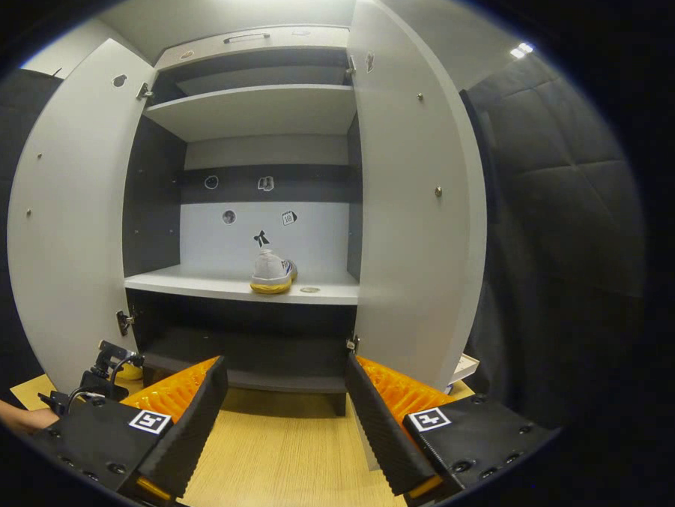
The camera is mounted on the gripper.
Prompt: Can you tell if point (478, 260) is closer to the camera than point (318, 82)? (Y/N)
Response: Y

Prompt: how about point (170, 253), is it farther than 30 centimetres from the camera
(Y/N)
Response: Y

Prompt: Estimate the camera's range to point (310, 430). Measure in cm. Digits only.
Response: 34.0

Prompt: In this picture, how far from the camera is point (266, 202) (cm)? Digits only.
Response: 61.9

Prompt: What is the distance between the camera and point (210, 185) (cm)? Digits only.
Response: 59.1

Prompt: What's the z-distance of point (464, 329) from the camera (cm)? Digits only.
Response: 13.8

Prompt: Determine the distance from point (210, 185) to point (266, 202). Measure in cm. Digits only.
Response: 17.7

